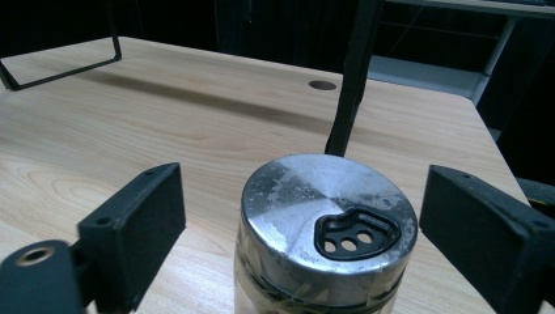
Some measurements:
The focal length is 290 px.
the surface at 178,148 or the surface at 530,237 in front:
The surface at 530,237.
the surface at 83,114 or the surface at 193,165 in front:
The surface at 193,165.
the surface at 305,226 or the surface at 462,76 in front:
The surface at 305,226.
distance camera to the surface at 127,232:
0.06 m.
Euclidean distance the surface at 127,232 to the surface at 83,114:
0.36 m.
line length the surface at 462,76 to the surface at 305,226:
1.92 m.
